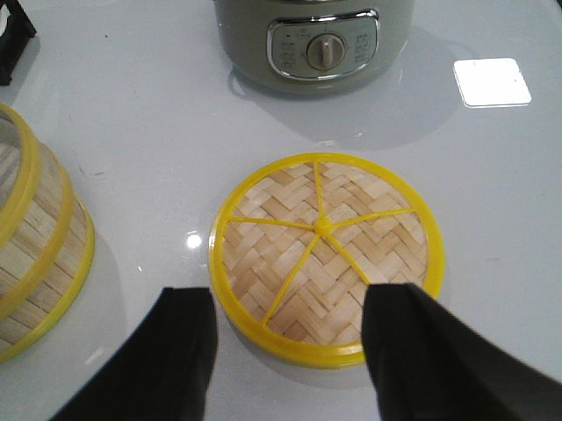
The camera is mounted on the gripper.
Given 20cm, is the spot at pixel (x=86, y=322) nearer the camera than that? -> no
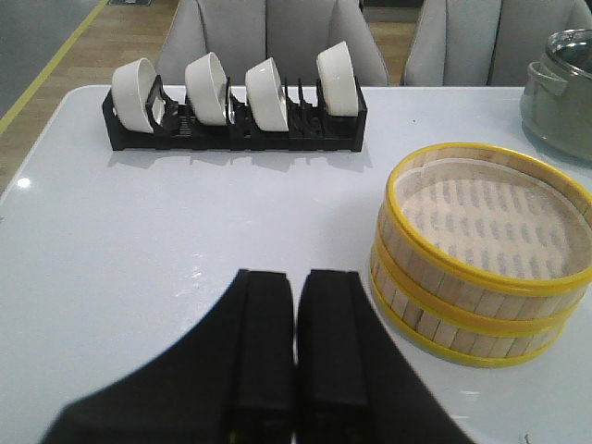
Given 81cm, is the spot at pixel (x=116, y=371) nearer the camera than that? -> yes
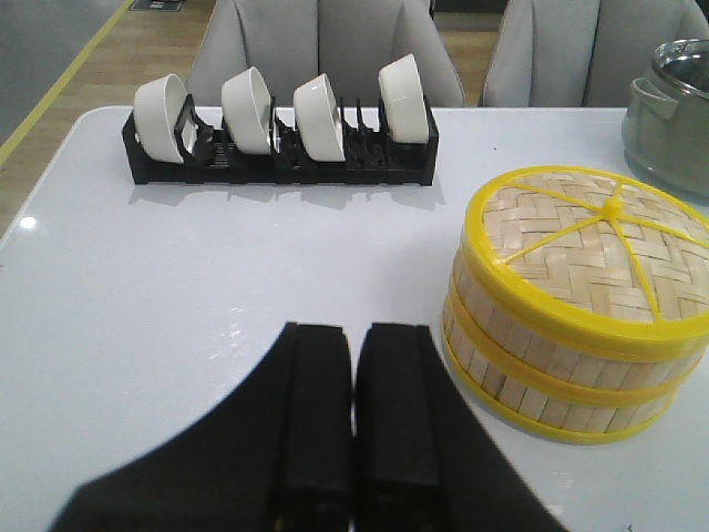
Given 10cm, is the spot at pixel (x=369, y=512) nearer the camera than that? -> yes
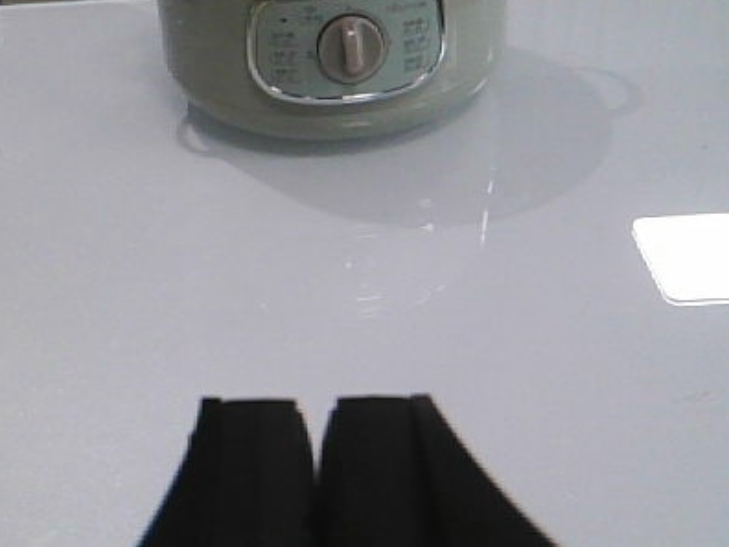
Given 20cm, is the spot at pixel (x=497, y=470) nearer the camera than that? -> no
